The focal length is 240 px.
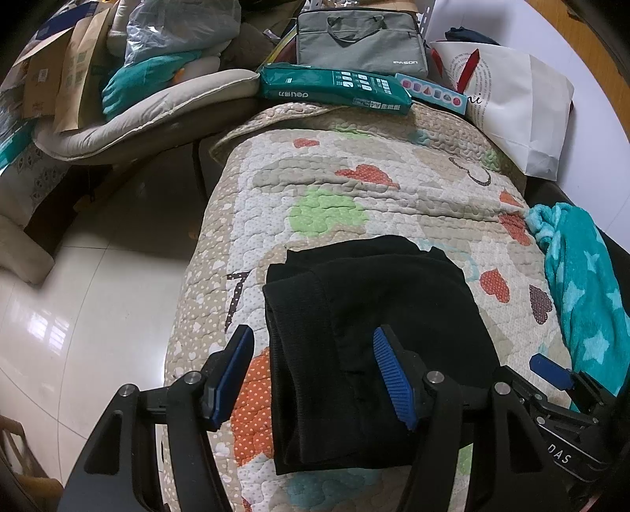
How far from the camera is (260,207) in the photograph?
280 millimetres

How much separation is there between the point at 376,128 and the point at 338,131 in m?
0.087

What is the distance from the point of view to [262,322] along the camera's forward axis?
20.1cm

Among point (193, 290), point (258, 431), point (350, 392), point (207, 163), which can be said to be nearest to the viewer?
point (350, 392)

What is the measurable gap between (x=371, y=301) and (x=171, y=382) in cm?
20.4

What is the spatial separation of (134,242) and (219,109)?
531 millimetres

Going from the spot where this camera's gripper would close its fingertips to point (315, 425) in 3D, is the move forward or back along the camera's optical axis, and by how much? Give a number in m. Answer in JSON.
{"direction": "back", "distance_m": 0.020}

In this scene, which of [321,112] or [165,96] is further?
[321,112]

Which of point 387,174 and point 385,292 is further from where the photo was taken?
point 387,174

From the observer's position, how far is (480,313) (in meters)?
0.242

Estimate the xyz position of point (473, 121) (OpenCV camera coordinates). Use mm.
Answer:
(447, -402, 477)

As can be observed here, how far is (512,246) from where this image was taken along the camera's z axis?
0.318 meters

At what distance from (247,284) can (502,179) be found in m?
0.620

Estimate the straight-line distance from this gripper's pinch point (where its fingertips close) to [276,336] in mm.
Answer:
29

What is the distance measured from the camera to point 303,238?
0.257m

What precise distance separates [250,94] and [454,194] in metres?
0.423

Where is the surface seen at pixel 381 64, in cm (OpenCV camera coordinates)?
(18.6, -55.4, 47.6)

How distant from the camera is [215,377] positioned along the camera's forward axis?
0.074 metres

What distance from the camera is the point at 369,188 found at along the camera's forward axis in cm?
30.9

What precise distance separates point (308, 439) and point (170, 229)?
762mm

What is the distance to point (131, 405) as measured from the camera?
5.2 cm

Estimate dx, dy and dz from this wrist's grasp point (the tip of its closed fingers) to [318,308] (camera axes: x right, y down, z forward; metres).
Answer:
(0.003, -0.007, 0.020)

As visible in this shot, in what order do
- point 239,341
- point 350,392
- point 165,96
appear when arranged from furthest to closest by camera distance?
point 165,96 → point 350,392 → point 239,341

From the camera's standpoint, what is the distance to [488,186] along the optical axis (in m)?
0.407

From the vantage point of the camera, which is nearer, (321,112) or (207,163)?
(321,112)

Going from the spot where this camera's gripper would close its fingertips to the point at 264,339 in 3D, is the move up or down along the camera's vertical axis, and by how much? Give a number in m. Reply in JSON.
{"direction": "down", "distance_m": 0.028}

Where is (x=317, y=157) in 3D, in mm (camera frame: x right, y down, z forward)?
(4, -167, 351)
